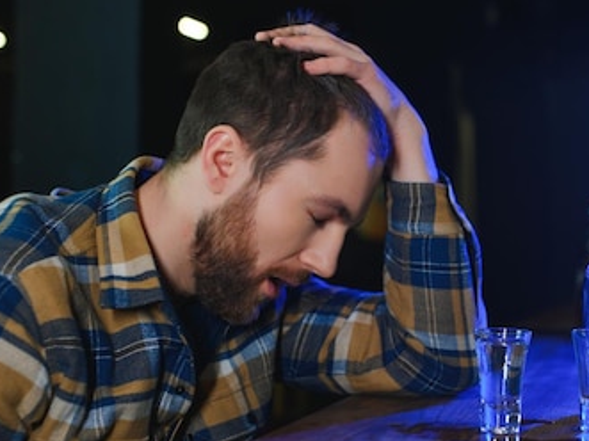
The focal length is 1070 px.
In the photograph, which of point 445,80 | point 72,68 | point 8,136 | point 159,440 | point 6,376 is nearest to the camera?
point 6,376

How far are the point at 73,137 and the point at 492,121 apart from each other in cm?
233

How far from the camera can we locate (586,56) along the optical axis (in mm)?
4496

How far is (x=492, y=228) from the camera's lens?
14.9 feet

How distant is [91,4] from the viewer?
2874mm

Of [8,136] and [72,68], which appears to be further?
[8,136]

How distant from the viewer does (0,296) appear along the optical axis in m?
1.26

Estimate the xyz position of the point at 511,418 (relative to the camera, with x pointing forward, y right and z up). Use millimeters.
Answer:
(1252, 258, -236)

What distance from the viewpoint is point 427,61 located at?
4.45 meters

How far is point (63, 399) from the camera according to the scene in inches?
50.1

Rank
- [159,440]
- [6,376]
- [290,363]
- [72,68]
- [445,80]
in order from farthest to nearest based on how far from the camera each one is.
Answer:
[445,80]
[72,68]
[290,363]
[159,440]
[6,376]

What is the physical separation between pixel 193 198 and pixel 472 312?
0.50 metres

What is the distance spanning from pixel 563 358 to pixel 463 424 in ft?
2.70

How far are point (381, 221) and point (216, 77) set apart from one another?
3.08 metres

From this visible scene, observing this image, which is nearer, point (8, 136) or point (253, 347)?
point (253, 347)

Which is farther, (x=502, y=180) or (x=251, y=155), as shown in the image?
(x=502, y=180)

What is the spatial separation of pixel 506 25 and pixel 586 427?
11.5 feet

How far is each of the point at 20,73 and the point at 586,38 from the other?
2.48 meters

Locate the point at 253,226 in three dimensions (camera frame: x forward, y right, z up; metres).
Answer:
(1.52, -0.06, -0.01)

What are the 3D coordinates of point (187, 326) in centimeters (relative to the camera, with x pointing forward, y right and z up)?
(162, -16, -16)

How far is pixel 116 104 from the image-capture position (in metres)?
2.83

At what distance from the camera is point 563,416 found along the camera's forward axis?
1.39 meters

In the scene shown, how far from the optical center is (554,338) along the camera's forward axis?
8.47ft
